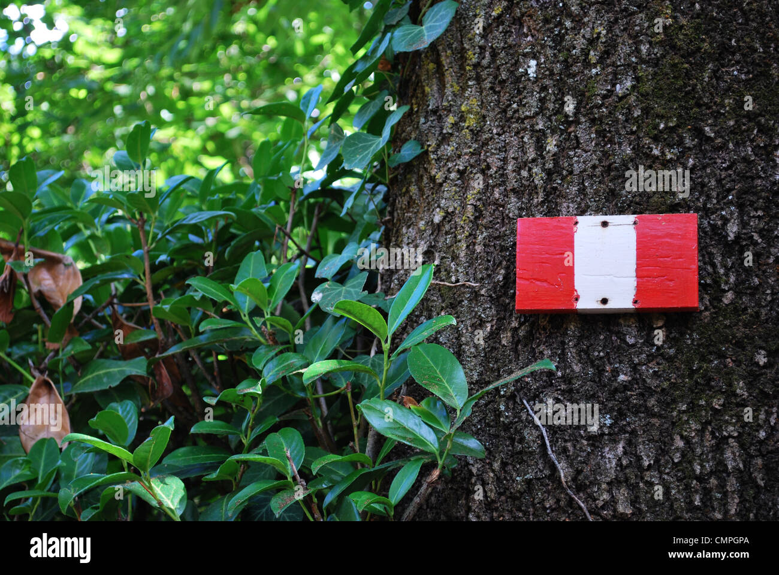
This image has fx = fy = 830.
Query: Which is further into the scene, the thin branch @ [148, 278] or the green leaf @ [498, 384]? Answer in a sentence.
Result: From the camera's viewpoint, the farther of the thin branch @ [148, 278] and the green leaf @ [498, 384] is the thin branch.
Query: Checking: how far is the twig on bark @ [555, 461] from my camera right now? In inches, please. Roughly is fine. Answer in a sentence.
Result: Relative to the camera, the twig on bark @ [555, 461] sits at a depth of 26 inches.
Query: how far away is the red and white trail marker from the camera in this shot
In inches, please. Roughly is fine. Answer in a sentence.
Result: The camera is separated from the red and white trail marker by 27 inches.
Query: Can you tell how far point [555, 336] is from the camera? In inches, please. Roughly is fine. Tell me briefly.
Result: Along the camera's viewing axis, point [555, 336] is 27 inches out.
